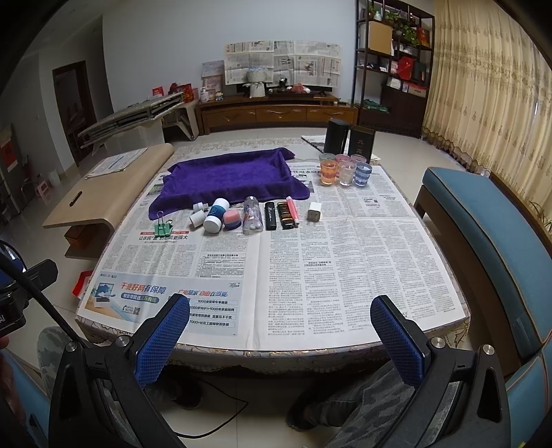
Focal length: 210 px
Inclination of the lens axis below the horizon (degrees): 42°
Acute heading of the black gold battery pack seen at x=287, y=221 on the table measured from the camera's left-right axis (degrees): 79°
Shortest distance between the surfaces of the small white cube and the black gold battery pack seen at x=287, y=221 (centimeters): 3.5 cm
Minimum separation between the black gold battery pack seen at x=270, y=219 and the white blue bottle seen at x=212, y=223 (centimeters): 7.8 cm
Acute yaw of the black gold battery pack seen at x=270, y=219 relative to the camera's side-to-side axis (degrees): 85°
